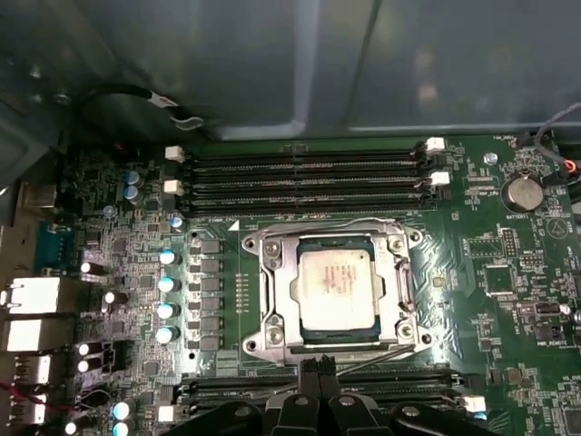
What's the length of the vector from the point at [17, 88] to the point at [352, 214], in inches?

6.6 in

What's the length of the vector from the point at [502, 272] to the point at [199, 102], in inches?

7.5 in

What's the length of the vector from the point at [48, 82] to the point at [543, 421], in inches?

11.4 in

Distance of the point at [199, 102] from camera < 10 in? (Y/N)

Y

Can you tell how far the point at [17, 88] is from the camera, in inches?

5.7 in

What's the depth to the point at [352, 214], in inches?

8.2 in

